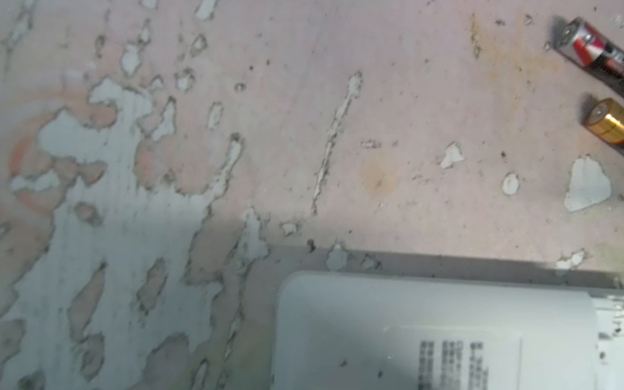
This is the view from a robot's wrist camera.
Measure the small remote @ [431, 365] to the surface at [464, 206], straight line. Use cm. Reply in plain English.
It's about 5.0cm.
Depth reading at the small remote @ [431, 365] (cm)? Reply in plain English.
Looks like 8.7cm.
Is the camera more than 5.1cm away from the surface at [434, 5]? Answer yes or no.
Yes.
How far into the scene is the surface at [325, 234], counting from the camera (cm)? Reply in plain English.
The surface at [325, 234] sits about 10.6cm away.
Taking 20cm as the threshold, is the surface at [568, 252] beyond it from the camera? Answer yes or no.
No.
